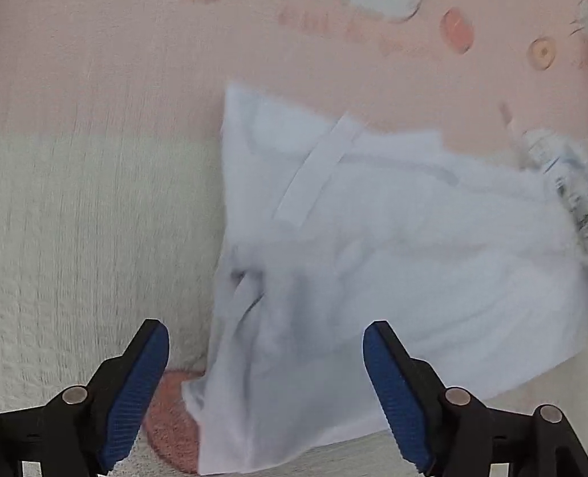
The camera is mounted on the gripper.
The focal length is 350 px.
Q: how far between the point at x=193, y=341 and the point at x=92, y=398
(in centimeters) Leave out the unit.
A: 10.0
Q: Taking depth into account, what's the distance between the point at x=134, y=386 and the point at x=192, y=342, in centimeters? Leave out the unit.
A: 8.8
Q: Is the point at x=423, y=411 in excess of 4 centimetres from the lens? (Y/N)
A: Y.
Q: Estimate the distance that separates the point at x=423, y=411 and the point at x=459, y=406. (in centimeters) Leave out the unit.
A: 1.0
